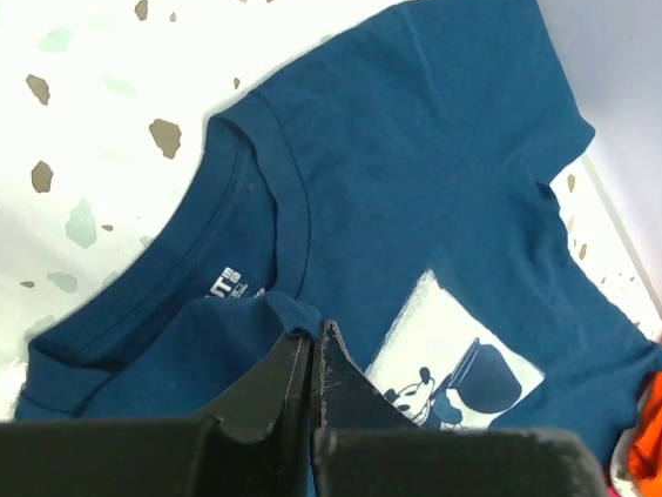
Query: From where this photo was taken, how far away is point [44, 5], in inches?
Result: Its depth is about 7.7 in.
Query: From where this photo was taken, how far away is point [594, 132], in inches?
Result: Its depth is about 16.6 in.
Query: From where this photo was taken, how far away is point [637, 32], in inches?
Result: Its depth is about 13.0 in.
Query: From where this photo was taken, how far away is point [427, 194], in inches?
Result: Its depth is about 12.9 in.
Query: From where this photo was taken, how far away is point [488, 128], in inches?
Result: Its depth is about 13.8 in.
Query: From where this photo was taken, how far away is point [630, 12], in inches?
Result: Its depth is about 12.7 in.
